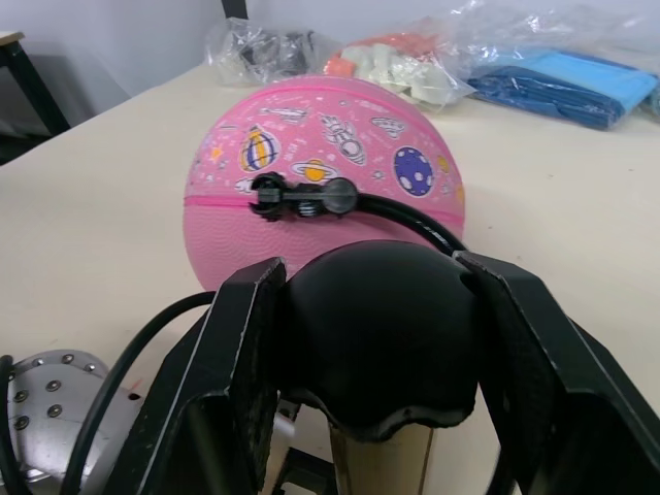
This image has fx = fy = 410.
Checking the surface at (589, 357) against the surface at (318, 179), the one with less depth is the surface at (589, 357).
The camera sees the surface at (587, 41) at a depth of 52.8 centimetres.
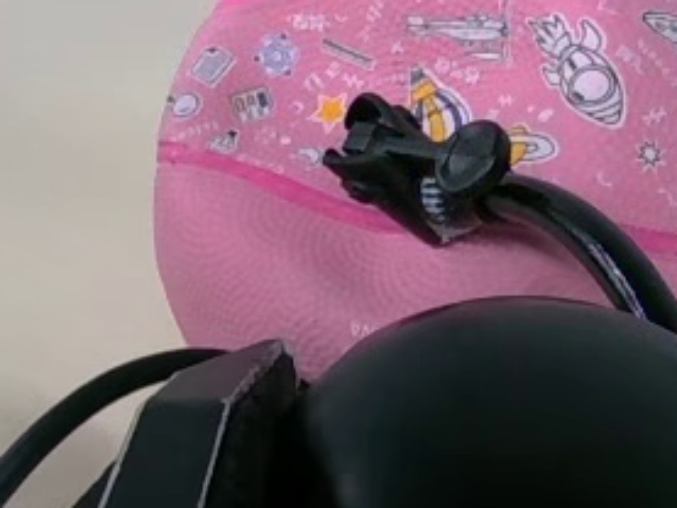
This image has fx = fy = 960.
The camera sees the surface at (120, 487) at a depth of 6.9 centimetres.
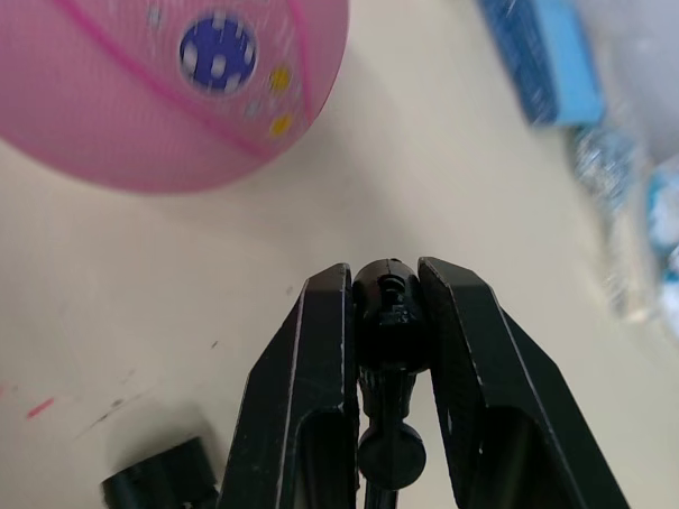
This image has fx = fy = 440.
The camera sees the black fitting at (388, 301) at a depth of 8.5 centimetres.
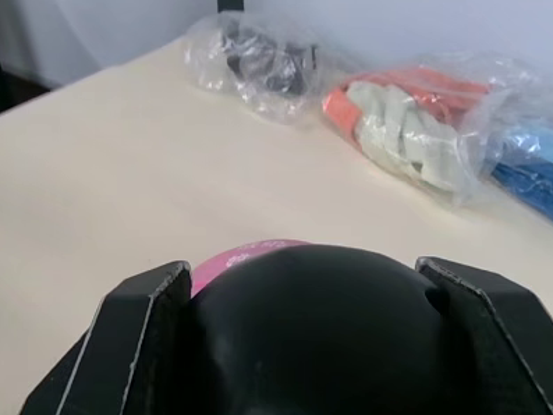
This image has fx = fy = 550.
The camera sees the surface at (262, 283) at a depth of 8.2 centimetres.
